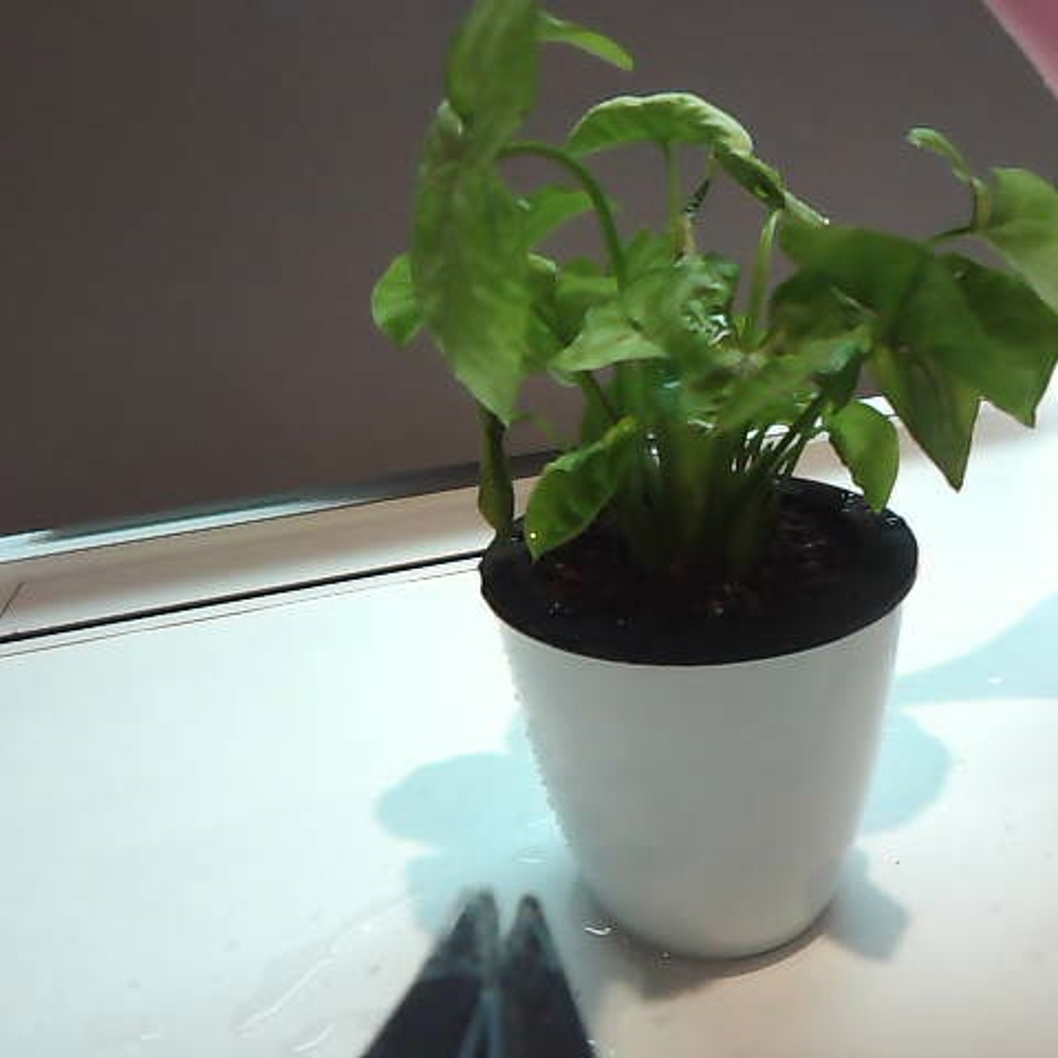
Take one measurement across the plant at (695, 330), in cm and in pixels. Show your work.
Physical span: about 13.9 cm
Opposite edges: (411, 238), (973, 421)
Apparent span = sqrt((973 - 411)^2 + (421 - 238)^2) = 591 px
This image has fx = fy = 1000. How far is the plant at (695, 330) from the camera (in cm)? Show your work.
Distance = focal length * physical span / apparent span = 1000 * 13.9 / 591 = 23.5 cm
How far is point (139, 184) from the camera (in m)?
0.613
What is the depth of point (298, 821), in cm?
40.4
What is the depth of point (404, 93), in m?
0.634
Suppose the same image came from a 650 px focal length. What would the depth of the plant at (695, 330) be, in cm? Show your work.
Distance = focal length * physical span / apparent span = 650 * 13.9 / 591 = 15.3 cm
